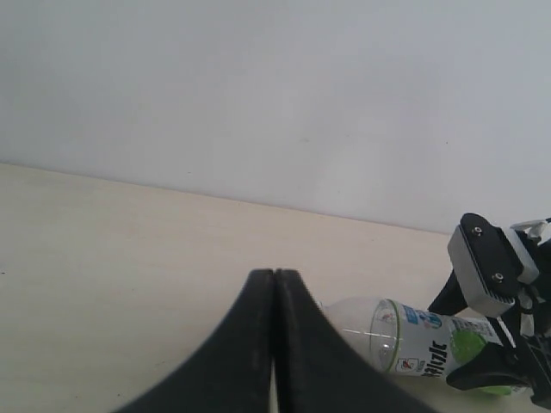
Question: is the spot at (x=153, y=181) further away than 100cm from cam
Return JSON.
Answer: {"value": false}

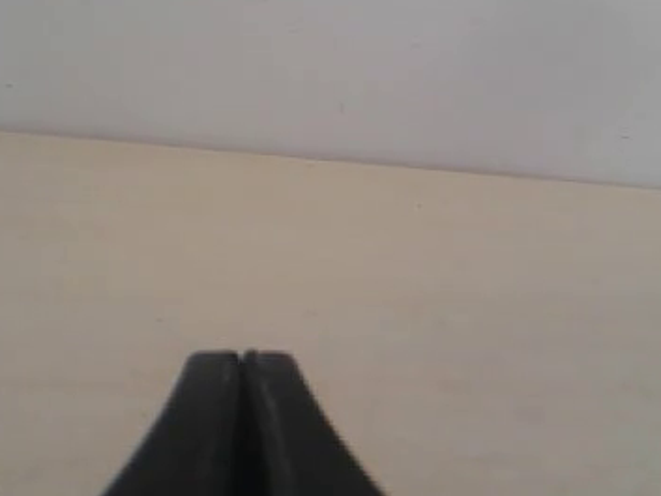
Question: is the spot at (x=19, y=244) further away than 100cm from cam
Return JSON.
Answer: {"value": false}

